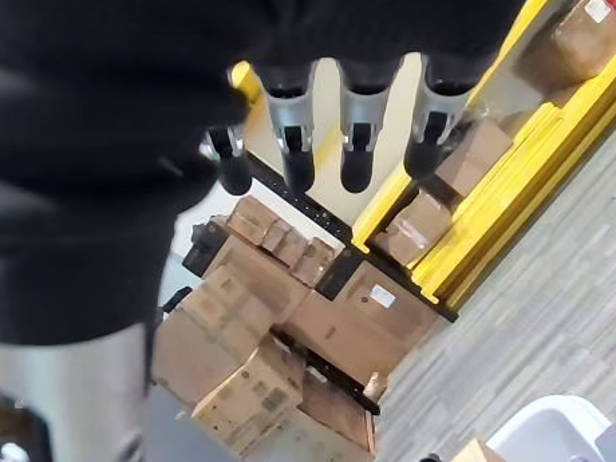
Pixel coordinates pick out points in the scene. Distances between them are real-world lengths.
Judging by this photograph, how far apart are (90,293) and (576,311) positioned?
1281 mm

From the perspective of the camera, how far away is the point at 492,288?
158.5cm

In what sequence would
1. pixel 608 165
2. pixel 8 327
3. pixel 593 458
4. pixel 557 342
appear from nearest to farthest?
pixel 8 327 < pixel 593 458 < pixel 557 342 < pixel 608 165

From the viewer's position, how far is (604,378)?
893 mm

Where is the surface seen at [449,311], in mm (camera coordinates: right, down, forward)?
(560, 319, 1654)

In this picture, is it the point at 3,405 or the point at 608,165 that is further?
the point at 608,165

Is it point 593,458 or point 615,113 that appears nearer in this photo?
point 593,458

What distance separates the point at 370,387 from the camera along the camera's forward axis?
1.76 metres

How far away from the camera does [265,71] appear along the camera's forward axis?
15.9 cm

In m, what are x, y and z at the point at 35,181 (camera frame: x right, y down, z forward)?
(-0.042, -0.007, 0.066)

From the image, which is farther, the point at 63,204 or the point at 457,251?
the point at 457,251

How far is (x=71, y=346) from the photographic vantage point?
104 millimetres

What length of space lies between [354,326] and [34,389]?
5.715 feet

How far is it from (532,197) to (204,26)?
5.930ft

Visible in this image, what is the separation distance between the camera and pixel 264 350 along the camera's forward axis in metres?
1.55

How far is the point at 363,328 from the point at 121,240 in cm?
176.0

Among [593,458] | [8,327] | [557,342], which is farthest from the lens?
[557,342]

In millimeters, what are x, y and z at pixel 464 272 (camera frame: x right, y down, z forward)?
(626, 169, 1696)

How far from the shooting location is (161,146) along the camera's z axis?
9.7 cm

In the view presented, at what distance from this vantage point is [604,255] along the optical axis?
1174mm

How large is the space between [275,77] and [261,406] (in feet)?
4.82

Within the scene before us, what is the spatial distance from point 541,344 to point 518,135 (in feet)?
2.74

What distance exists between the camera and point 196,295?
1498 millimetres
